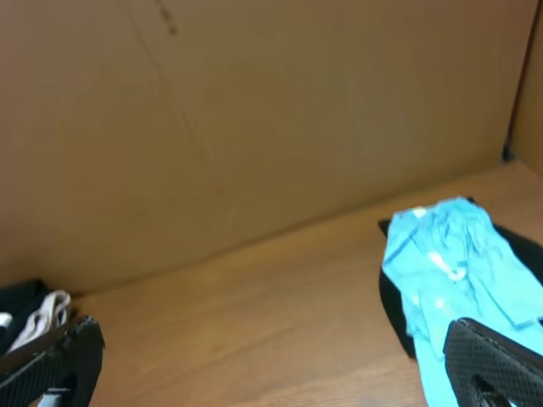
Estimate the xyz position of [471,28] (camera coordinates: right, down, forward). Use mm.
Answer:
(358, -313, 649)

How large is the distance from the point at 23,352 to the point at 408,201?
0.886 meters

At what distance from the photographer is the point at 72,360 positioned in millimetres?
82

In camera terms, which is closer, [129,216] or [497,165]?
[129,216]

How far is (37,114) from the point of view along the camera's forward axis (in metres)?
0.619

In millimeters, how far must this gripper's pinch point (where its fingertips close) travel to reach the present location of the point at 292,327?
658

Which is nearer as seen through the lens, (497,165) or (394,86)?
(394,86)

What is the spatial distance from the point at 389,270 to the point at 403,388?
21.7cm

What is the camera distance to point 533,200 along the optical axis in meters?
0.767

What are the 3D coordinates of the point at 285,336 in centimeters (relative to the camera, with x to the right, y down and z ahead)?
(2.8, 25.6, 70.8)

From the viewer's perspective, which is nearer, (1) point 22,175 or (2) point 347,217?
(1) point 22,175

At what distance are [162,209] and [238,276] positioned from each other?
23.1 centimetres

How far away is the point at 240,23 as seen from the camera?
57.5 centimetres

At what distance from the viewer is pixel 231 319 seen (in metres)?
0.774

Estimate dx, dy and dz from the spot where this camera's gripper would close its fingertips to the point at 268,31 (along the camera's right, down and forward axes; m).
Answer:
(-0.004, -0.313, 0.495)

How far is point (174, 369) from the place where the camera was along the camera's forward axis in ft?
2.383

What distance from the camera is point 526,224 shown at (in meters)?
0.729

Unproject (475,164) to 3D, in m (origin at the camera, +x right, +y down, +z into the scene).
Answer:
(0.493, -0.094, 0.879)

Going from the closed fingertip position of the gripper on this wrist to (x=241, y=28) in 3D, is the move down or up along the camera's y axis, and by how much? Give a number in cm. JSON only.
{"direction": "up", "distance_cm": 31.2}

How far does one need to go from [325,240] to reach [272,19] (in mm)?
487

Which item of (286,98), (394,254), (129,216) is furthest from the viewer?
(129,216)

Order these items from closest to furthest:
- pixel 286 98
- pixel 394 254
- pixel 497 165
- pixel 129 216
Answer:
pixel 286 98 → pixel 394 254 → pixel 129 216 → pixel 497 165

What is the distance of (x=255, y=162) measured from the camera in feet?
2.504

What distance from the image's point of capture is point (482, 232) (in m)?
0.717

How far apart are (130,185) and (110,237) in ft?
0.551

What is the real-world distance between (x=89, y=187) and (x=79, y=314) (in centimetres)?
37.9

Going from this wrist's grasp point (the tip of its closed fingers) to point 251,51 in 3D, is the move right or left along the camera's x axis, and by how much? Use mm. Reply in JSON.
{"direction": "left", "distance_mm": 33}
